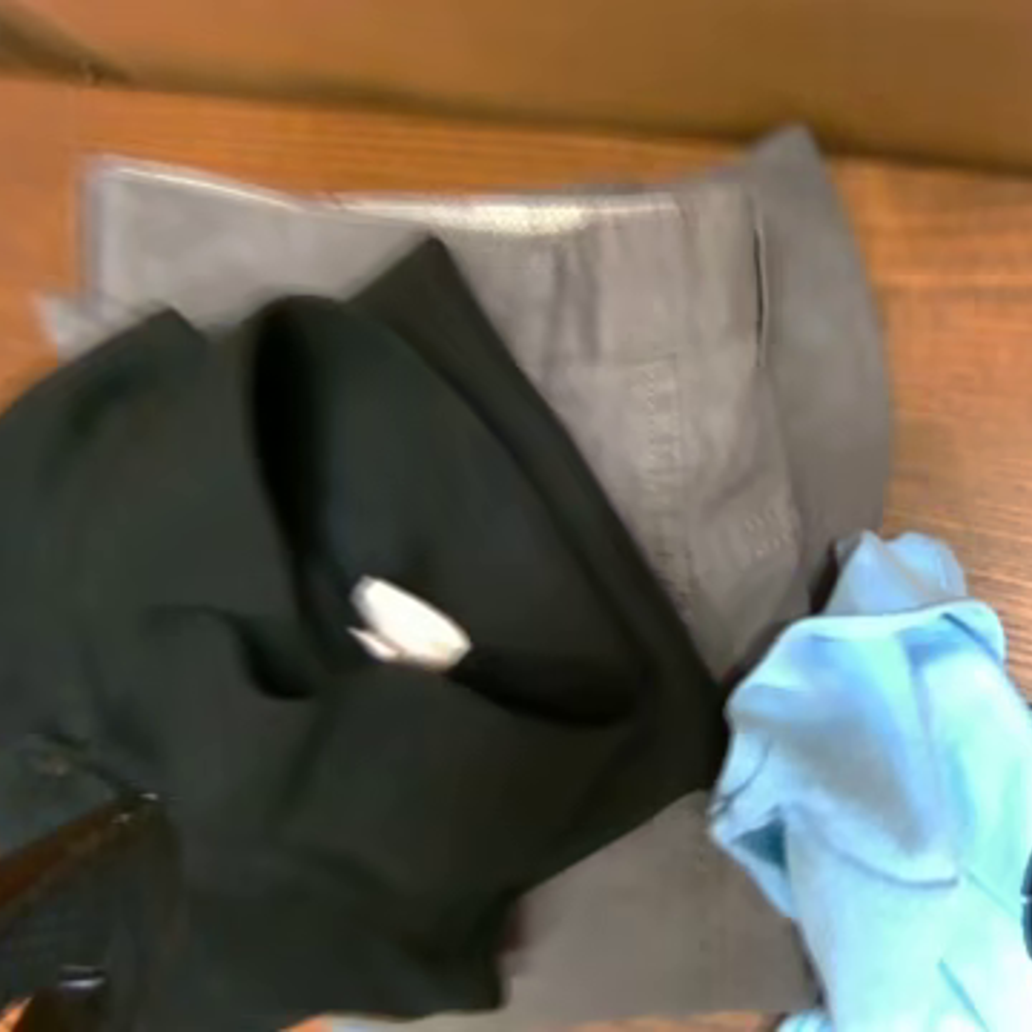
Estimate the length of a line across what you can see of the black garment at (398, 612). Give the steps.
Real span ~ 17.9 cm
Edges: (39, 834), (598, 490)
Span in pixels = sqrt((598 - 39)**2 + (834 - 490)**2) = 656 px
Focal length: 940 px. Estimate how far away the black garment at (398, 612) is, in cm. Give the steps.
Distance = focal length * real span / span in pixels = 940 * 17.9 / 656 = 25.6 cm
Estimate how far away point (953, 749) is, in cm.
26.3
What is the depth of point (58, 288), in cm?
43.9
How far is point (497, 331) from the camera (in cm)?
26.8
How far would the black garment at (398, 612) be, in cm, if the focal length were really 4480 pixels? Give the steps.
Distance = focal length * real span / span in pixels = 4480 * 17.9 / 656 = 122.2 cm
